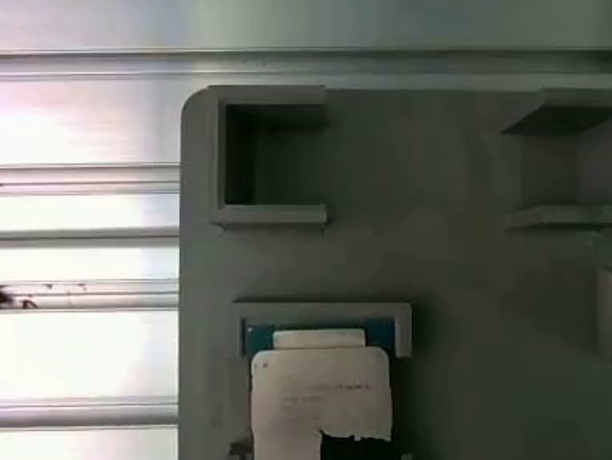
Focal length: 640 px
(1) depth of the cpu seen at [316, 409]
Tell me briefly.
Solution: Maybe 19.6 centimeters.
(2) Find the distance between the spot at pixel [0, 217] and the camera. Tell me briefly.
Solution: 21.9 centimeters.
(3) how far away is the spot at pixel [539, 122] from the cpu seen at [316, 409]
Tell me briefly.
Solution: Looks like 11.3 centimeters.
